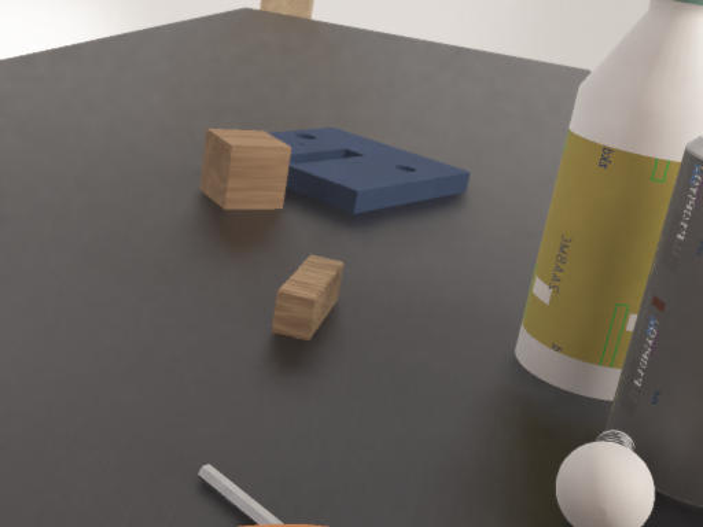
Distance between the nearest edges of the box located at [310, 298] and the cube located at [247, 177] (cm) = 13
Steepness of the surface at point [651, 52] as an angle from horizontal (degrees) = 61
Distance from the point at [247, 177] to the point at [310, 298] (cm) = 19
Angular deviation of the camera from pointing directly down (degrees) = 71
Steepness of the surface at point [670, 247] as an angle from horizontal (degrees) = 90
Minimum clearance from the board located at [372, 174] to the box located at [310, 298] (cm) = 15
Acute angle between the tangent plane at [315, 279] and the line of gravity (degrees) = 90
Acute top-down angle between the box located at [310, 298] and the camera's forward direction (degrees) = 9
